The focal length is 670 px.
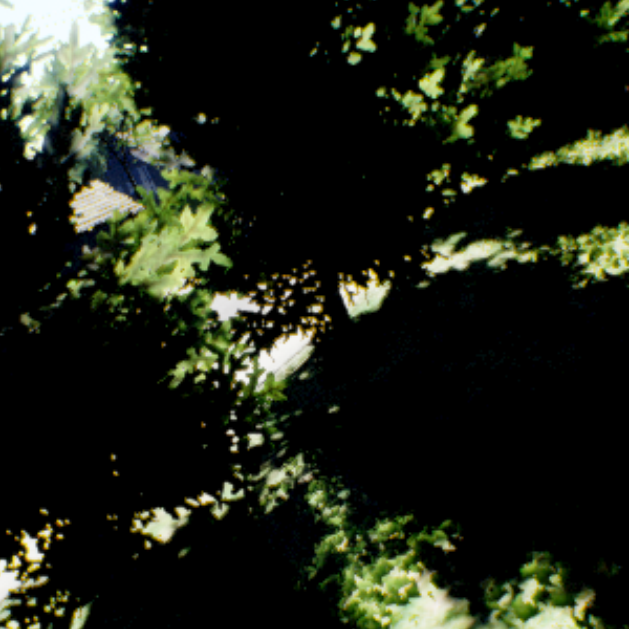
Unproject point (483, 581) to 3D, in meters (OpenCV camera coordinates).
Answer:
(0.96, 1.55, 3.78)

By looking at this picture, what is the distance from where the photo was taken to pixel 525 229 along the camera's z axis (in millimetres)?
11229

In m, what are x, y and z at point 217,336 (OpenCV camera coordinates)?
(-1.01, 0.26, 6.80)

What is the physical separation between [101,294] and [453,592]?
4.44 metres

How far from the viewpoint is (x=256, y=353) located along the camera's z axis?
10304 mm

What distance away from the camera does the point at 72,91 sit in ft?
20.0

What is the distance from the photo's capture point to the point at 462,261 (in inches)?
451

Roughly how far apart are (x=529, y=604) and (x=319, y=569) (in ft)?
6.62

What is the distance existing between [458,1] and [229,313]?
9330 mm

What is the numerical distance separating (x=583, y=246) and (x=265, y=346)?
4.39 meters

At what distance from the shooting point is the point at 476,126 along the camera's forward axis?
45.8ft

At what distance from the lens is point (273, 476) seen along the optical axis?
7.50 meters

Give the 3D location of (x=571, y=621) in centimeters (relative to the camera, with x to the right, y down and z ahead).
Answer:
(115, 140, 297)

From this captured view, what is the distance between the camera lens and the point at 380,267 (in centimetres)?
963

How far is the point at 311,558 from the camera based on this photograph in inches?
204

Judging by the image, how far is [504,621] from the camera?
3.19 meters
